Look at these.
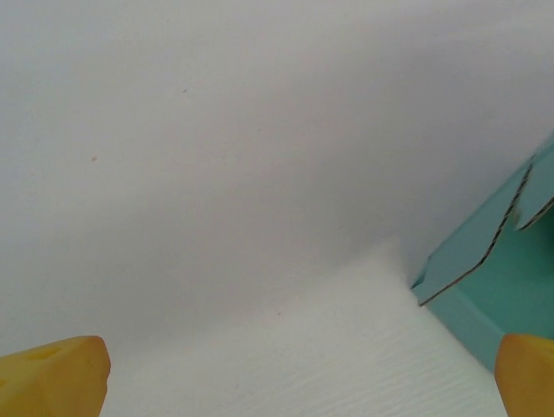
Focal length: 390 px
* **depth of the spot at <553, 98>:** 33.9 cm
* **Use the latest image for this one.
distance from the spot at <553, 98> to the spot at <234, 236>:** 31.1 cm
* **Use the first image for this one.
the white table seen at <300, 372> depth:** 22.8 cm
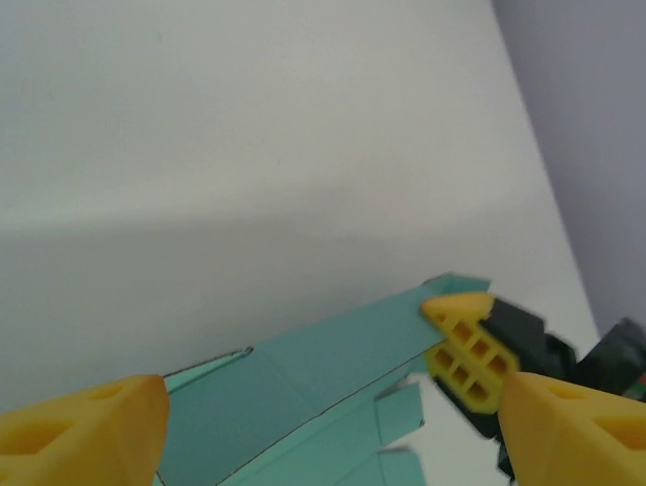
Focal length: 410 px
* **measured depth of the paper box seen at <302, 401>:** 15.3 cm
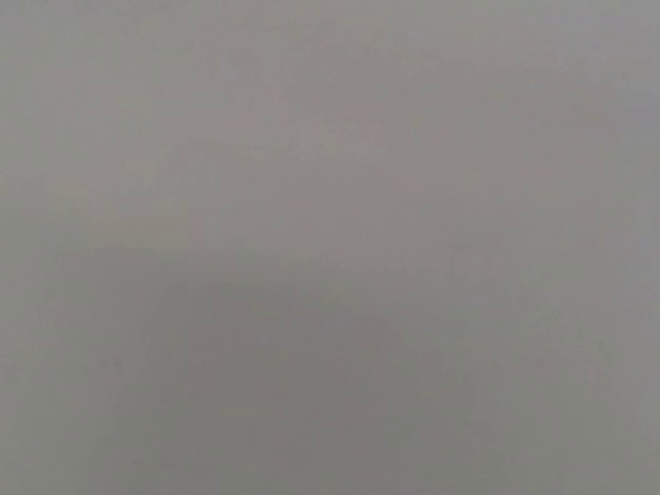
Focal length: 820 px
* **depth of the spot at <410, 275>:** 23.1 cm
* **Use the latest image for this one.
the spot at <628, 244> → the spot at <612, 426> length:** 5.4 cm
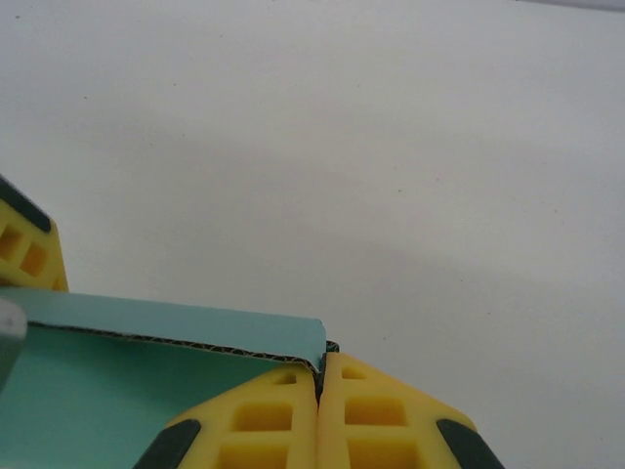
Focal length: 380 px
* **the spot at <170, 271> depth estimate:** 24.8 cm
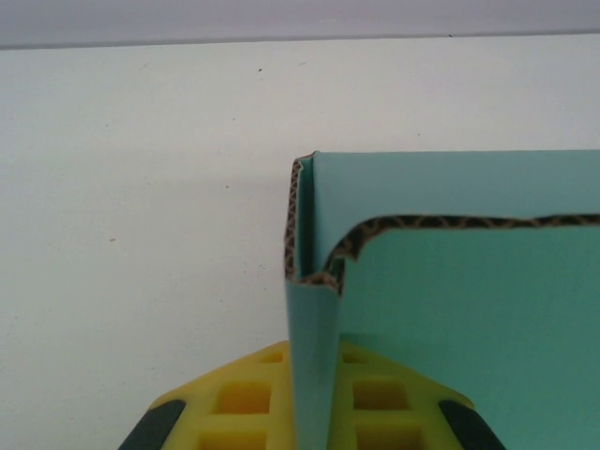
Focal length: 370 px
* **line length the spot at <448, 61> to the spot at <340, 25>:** 13.3 cm
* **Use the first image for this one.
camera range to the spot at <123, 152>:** 27.7 cm
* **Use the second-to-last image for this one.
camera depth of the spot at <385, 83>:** 31.7 cm
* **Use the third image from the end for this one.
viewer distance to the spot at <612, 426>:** 21.1 cm
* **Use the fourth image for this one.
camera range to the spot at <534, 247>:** 23.1 cm
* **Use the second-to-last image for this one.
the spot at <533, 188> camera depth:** 25.2 cm
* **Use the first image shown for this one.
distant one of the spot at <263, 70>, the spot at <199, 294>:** the spot at <263, 70>
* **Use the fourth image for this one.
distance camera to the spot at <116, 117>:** 33.1 cm
